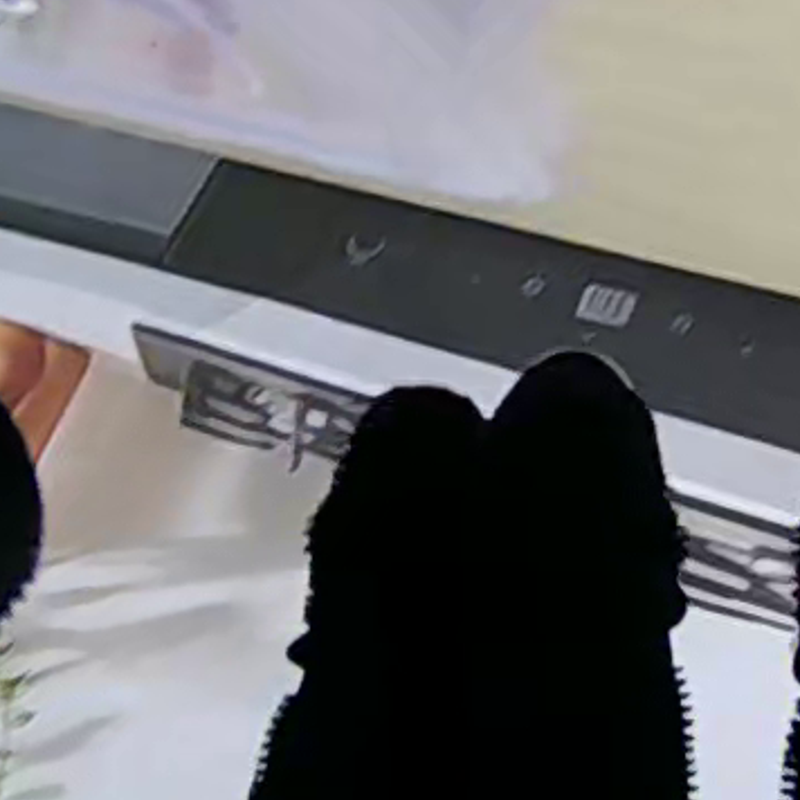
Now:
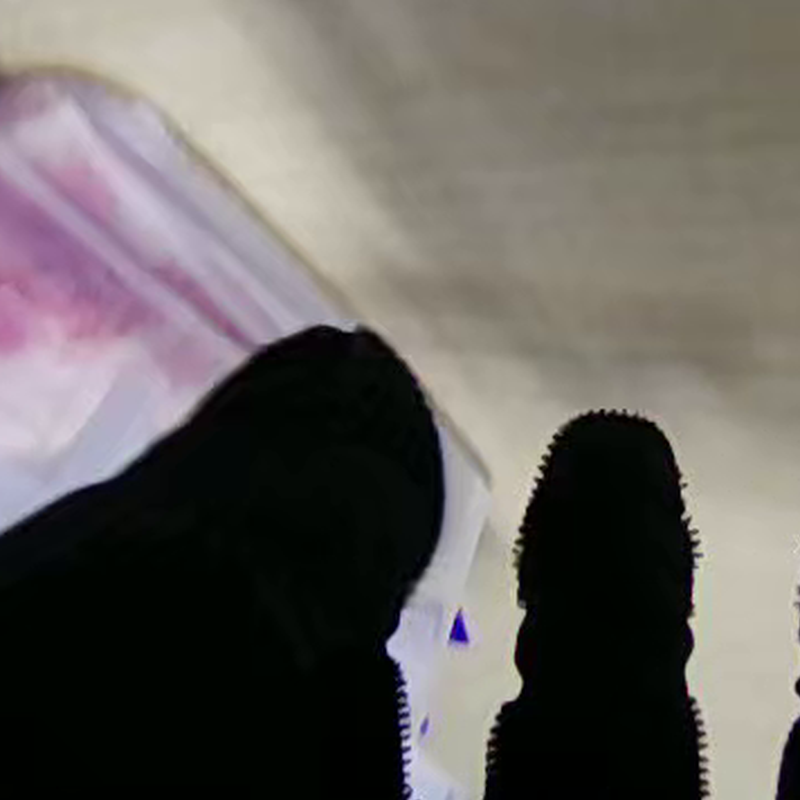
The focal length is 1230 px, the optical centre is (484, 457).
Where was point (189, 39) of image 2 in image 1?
out of view
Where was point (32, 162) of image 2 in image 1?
out of view
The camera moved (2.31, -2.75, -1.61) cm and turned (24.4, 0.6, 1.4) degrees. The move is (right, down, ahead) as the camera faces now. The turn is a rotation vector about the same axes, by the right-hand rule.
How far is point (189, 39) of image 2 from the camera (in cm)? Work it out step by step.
In image 1: out of view, so can't triangulate
Estimated depth ~ 16.1 cm
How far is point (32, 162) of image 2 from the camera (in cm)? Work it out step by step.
In image 1: out of view, so can't triangulate
Estimated depth ~ 17.6 cm
